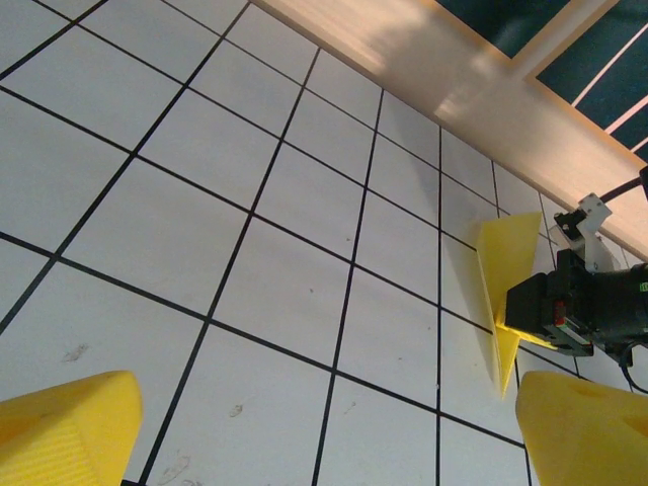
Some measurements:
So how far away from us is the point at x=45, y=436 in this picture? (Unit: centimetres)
6.4
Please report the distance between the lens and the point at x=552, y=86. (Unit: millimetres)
529
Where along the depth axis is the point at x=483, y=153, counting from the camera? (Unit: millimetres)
615
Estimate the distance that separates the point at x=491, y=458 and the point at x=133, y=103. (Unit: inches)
16.3
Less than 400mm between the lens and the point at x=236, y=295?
Yes.
